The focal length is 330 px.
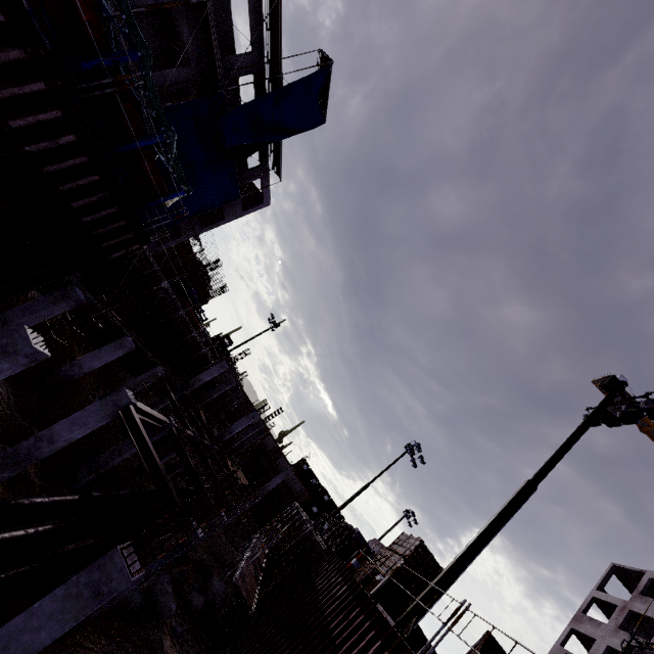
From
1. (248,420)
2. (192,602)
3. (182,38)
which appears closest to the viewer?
(192,602)

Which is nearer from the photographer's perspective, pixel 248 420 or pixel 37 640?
pixel 37 640

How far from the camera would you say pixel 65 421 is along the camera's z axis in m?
10.8

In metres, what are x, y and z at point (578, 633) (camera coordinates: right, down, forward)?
(25.11, 30.51, 32.59)

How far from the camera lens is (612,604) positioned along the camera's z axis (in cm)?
3186

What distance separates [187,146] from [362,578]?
79.6 feet

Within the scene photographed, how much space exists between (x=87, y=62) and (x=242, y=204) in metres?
25.3

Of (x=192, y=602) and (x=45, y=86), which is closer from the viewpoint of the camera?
(x=45, y=86)

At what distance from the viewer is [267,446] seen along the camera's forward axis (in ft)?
181

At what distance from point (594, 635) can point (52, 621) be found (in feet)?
149

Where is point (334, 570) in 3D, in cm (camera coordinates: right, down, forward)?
(29, 923, 1238)

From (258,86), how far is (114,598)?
2683cm

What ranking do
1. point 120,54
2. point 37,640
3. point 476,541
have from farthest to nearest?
point 476,541
point 120,54
point 37,640

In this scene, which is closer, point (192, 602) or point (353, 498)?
point (192, 602)

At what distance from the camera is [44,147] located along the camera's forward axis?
673 cm

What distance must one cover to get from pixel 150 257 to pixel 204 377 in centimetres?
1052

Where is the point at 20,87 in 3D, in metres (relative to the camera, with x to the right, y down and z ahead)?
(-5.47, -4.29, 5.85)

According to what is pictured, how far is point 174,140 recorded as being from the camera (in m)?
8.84

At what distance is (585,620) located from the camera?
105 feet

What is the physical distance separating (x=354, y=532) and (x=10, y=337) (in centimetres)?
1754

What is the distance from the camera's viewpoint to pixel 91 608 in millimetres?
5211

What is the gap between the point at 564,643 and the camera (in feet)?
104

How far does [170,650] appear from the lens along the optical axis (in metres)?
11.9
